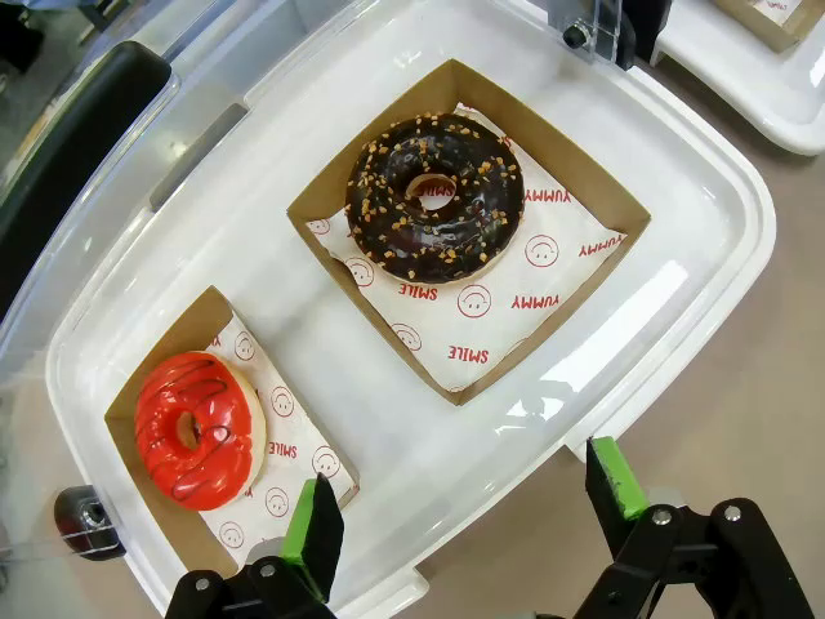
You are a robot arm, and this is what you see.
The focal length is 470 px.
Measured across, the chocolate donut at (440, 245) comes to 9 cm.
